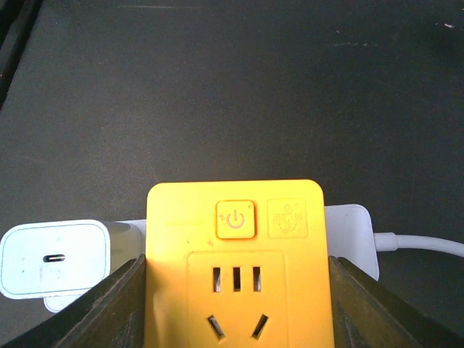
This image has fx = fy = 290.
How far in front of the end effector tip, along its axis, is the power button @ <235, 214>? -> 6 millimetres
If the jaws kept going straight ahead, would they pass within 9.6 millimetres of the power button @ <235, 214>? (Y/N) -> N
